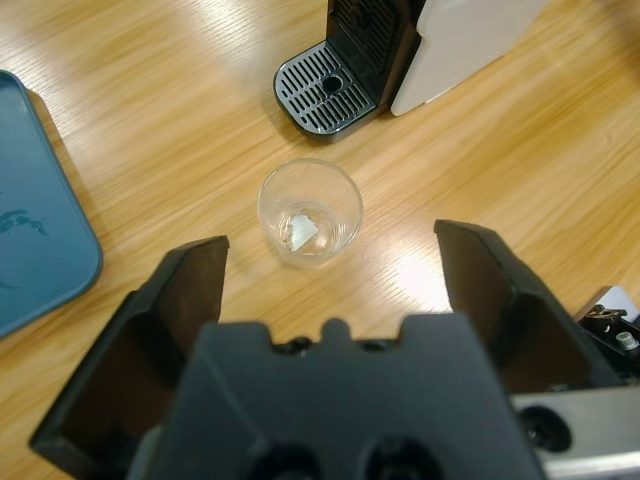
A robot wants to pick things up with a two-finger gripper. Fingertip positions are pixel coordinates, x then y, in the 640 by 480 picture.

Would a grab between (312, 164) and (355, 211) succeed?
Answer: No

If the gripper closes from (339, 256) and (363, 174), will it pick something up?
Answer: Yes

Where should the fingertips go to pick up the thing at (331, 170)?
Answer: [[255, 199], [368, 224]]

